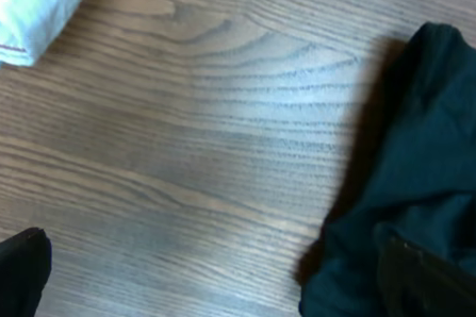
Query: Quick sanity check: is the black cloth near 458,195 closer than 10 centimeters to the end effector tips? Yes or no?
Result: No
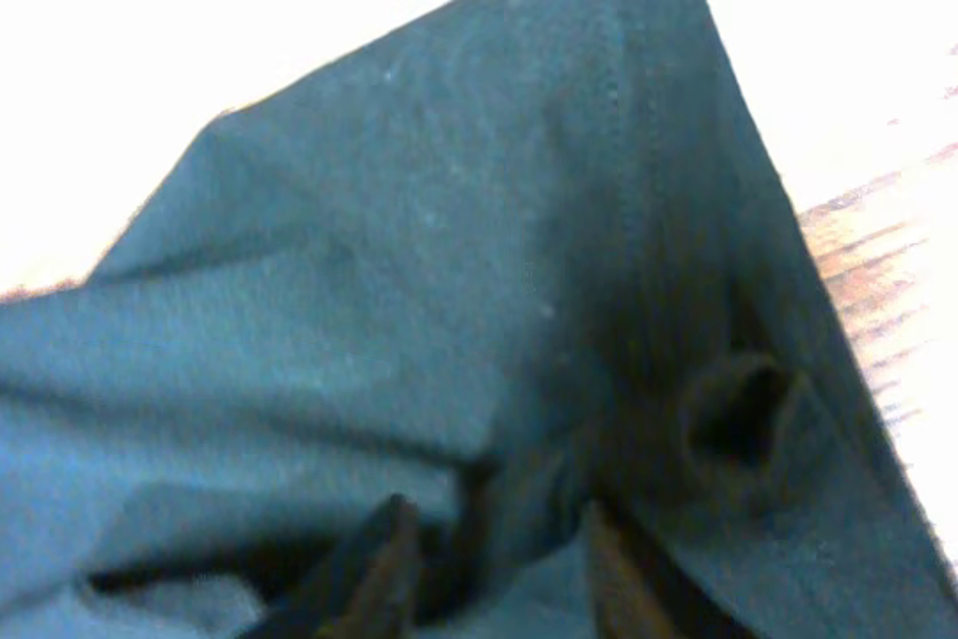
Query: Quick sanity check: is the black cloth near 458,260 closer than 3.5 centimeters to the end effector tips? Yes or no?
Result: No
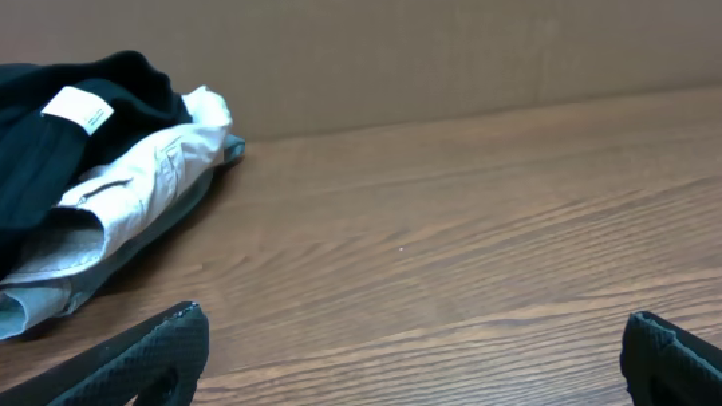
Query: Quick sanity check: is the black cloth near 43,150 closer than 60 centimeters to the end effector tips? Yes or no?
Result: Yes
